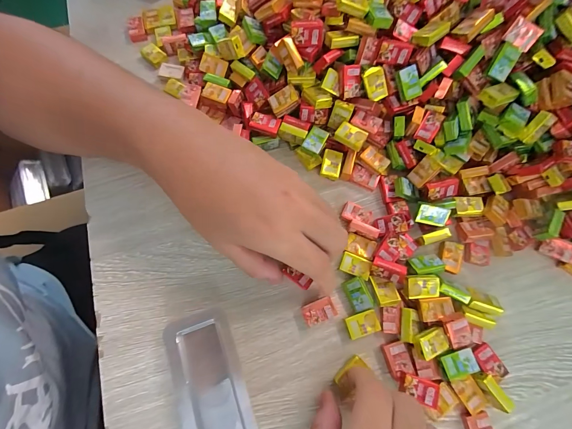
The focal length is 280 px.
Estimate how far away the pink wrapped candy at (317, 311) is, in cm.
22.6
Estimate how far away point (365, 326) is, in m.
0.22
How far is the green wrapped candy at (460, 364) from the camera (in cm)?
20.9
